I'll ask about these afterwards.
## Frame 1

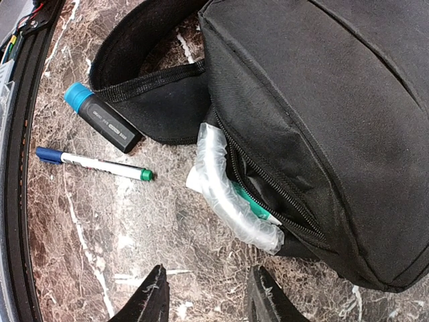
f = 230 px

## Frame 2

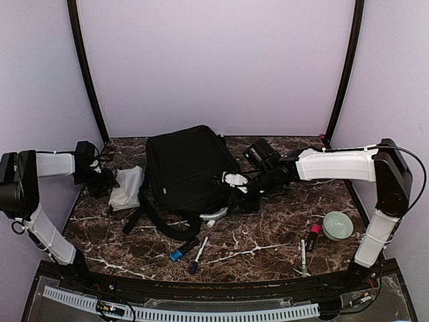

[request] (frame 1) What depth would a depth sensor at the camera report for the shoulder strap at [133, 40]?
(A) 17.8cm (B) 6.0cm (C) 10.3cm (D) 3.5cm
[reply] (A)
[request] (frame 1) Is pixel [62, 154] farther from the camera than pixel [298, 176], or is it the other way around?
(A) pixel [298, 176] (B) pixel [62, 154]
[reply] (B)
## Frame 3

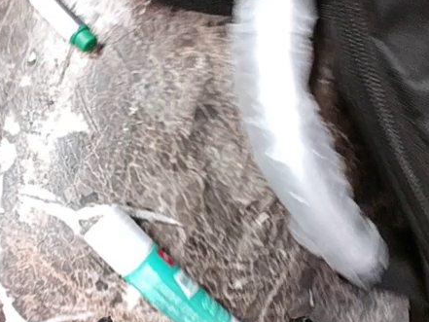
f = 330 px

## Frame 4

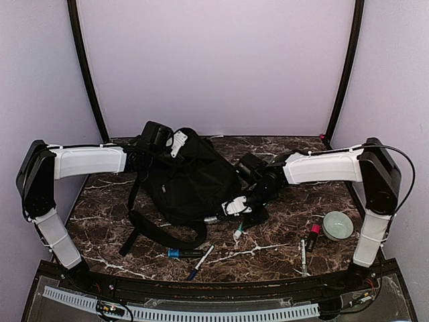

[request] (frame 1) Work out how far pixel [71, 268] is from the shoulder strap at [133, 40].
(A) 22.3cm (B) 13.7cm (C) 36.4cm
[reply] (A)
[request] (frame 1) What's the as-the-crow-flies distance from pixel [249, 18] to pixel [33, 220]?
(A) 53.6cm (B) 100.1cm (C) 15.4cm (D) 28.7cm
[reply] (D)
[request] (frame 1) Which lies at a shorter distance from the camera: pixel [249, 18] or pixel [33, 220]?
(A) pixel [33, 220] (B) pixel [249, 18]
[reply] (B)
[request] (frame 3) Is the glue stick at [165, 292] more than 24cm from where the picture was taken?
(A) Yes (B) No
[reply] (B)
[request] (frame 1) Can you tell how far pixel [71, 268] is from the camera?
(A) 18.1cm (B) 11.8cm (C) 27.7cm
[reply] (A)
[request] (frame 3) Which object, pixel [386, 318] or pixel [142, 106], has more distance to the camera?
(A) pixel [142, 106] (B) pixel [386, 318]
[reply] (B)
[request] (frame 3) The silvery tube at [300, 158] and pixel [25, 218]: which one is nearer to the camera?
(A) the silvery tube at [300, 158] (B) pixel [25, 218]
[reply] (A)
